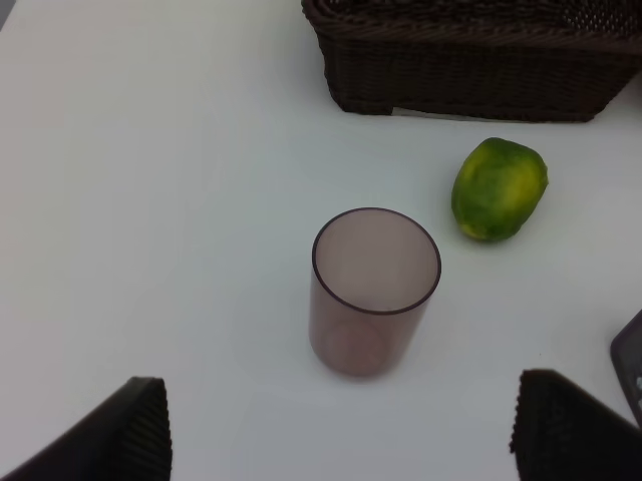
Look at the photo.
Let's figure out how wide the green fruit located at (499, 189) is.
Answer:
61 mm
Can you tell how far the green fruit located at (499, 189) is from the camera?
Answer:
428 mm
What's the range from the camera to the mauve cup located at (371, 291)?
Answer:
387 mm
